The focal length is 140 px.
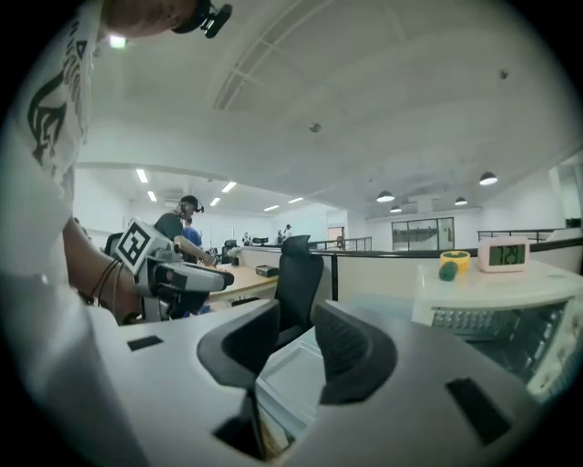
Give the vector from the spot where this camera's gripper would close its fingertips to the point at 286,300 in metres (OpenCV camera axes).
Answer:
(-0.078, 0.483, 0.907)

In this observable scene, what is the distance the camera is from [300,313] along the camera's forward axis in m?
0.870

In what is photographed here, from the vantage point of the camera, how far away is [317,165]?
3484 mm

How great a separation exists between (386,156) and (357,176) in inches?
45.04

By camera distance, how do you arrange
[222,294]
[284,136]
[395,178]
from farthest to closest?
[395,178] > [284,136] > [222,294]

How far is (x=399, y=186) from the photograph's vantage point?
15.005ft

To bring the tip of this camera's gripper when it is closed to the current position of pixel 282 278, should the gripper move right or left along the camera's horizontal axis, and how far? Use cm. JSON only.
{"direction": "left", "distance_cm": 11.6}

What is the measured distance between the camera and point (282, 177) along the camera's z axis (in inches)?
114.31

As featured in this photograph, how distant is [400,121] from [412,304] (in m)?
3.712

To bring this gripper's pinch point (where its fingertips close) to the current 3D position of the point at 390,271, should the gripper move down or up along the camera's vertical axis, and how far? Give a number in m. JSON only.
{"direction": "down", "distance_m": 0.176}

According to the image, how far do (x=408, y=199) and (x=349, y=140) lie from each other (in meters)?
4.235

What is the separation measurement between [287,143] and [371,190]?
148.89 inches

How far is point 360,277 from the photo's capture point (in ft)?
2.731

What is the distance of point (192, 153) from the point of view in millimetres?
1649

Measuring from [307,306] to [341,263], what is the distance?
373mm

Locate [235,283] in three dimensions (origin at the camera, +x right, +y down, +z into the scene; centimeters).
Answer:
(-54.8, 45.2, 111.9)

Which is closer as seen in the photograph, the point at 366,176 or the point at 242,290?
the point at 242,290

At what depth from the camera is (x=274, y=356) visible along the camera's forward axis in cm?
34.2

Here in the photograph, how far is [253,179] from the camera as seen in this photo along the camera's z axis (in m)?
2.452

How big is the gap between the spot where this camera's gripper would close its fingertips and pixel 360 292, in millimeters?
906

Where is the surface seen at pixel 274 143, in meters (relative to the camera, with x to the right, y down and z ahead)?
(-0.481, -1.882, 2.612)

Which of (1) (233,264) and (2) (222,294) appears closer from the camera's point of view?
(2) (222,294)

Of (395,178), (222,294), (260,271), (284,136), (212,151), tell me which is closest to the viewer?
(222,294)

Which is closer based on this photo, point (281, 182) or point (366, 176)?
point (281, 182)

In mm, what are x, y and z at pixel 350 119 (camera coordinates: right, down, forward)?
(1143, -2426, 2379)

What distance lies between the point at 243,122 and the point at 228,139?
50.3cm

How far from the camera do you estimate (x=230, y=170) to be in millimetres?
2127
